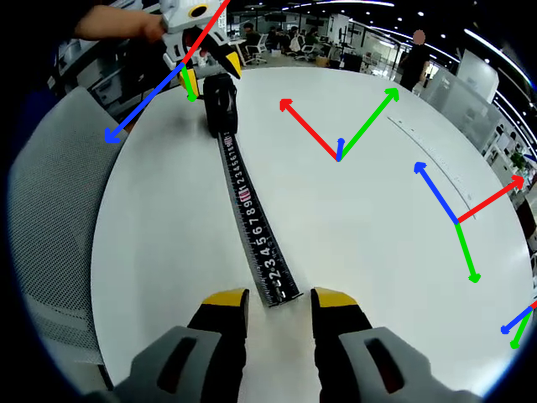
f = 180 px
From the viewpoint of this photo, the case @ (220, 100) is 20.1 centimetres away.
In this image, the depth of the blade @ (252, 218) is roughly 15.3 centimetres.
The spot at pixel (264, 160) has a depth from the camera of 21.3 centimetres.
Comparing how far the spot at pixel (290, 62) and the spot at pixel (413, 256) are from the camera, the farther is the spot at pixel (290, 62).
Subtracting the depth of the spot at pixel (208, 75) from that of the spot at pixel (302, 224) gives -62.5 centimetres.
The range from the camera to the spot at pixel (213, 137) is 24.1 centimetres.
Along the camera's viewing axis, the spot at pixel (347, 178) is 20.1 centimetres out.
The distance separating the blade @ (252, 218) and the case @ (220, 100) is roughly 16.9 centimetres.
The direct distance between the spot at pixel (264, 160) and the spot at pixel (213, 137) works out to 9.6 centimetres.
